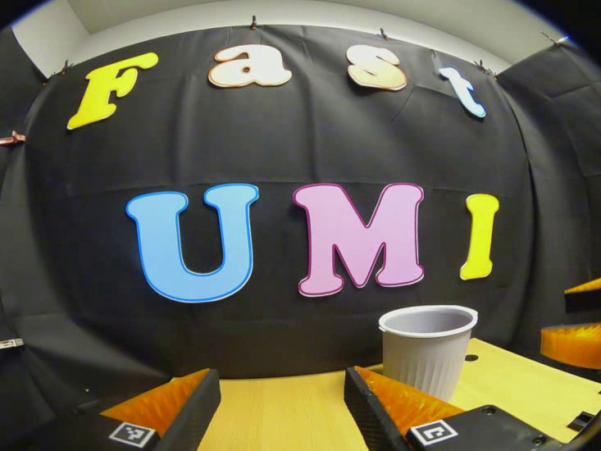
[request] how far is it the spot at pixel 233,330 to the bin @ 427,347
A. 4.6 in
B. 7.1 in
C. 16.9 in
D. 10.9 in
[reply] C.
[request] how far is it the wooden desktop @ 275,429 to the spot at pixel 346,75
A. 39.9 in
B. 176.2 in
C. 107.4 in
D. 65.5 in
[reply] A.
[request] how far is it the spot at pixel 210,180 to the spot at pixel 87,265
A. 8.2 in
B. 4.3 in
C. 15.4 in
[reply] C.
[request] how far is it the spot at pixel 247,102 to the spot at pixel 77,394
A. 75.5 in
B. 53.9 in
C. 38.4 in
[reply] C.
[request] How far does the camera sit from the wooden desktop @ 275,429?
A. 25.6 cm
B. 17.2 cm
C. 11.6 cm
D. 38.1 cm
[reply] D.
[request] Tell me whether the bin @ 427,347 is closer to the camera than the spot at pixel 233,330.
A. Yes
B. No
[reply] A.
